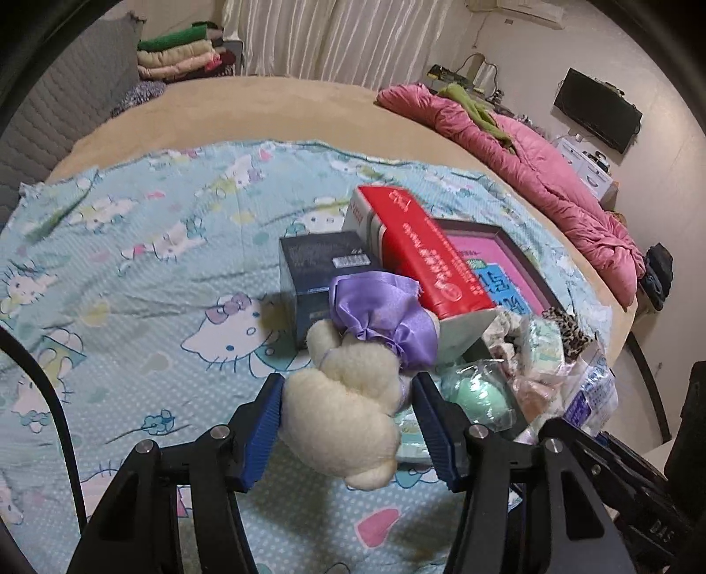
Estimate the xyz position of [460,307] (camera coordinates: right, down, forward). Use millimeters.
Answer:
(79, -1, 183)

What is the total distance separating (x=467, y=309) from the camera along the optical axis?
0.602 ft

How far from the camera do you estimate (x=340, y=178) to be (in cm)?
43.5

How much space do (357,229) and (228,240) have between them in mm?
153

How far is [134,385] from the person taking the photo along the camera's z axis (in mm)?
163

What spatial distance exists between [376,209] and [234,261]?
0.160m

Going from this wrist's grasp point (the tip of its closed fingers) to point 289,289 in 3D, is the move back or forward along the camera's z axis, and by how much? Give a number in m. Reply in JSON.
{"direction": "forward", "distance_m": 0.080}

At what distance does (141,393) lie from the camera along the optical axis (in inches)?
6.36

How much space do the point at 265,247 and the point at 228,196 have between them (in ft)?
0.397

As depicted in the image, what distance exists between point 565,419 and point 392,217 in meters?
0.211

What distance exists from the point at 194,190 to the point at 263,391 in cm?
36.5

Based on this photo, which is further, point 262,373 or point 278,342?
point 278,342

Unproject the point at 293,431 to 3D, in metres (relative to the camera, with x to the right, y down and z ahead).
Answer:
(-0.023, 0.049, 0.099)

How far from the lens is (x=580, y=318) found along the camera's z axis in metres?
0.376

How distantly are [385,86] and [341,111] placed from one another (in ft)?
7.979

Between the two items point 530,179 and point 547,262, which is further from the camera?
point 530,179

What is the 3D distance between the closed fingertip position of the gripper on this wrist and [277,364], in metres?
0.108

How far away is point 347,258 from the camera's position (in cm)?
22.2

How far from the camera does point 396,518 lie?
0.156 meters

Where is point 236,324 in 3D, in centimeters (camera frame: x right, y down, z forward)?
(-10.4, 1.4, 23.2)

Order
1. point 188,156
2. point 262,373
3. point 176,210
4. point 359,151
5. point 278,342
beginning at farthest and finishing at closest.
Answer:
1. point 359,151
2. point 188,156
3. point 176,210
4. point 278,342
5. point 262,373

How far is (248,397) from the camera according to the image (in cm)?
19.2

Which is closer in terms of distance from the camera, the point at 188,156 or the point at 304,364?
the point at 304,364

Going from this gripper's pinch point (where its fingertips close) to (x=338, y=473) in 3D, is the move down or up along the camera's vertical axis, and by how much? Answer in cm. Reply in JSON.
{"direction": "down", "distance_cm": 3.1}

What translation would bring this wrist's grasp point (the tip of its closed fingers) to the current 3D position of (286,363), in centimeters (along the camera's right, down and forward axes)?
(-5.4, 1.1, 9.2)

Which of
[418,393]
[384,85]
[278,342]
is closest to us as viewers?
[418,393]

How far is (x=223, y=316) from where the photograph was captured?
9.11 inches
